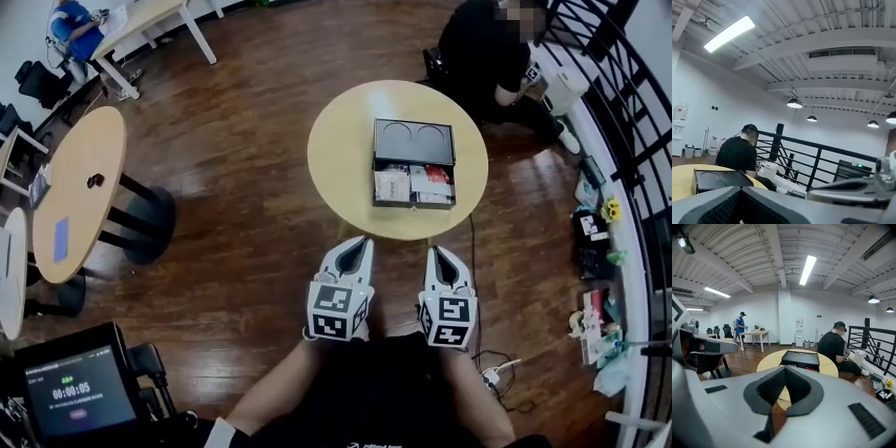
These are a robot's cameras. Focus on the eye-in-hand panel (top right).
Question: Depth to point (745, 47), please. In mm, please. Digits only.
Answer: 2690

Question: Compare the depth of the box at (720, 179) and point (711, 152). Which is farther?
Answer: point (711, 152)

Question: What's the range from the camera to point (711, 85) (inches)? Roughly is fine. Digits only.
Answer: 106

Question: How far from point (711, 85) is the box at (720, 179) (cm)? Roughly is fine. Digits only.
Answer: 308

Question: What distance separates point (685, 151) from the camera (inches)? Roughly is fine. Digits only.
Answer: 69

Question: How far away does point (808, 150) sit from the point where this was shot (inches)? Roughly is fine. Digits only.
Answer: 210

